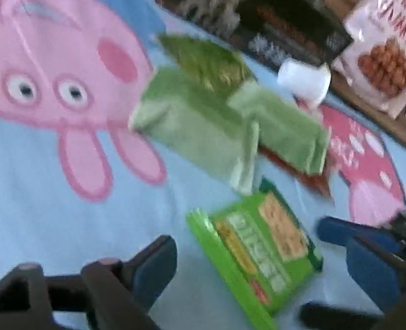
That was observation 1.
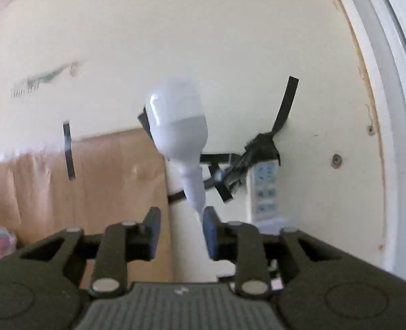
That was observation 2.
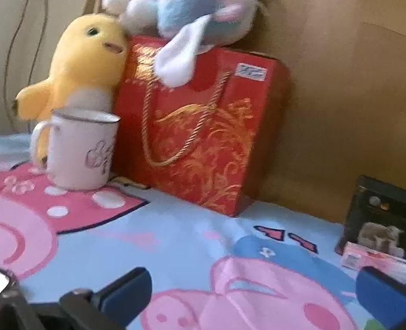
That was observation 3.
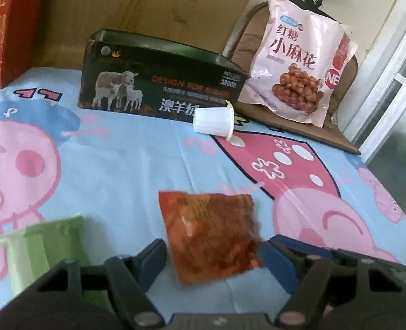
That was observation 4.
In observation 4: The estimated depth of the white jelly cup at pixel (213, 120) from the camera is 11.4 inches.
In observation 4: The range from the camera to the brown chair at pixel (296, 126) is 17.3 inches.
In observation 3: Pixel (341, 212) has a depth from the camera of 18.6 inches.
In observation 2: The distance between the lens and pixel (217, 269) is 16.9 inches.
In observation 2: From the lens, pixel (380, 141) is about 14.9 inches away.
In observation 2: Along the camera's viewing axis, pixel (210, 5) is 17.0 inches out.
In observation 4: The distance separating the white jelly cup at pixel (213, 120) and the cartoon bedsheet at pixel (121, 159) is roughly 4.8 inches.
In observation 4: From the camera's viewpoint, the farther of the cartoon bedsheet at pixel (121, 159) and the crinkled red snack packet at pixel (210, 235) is the cartoon bedsheet.
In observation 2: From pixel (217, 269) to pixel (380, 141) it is 15.1 inches.
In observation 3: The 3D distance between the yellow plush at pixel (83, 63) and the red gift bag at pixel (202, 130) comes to 7.3 inches.
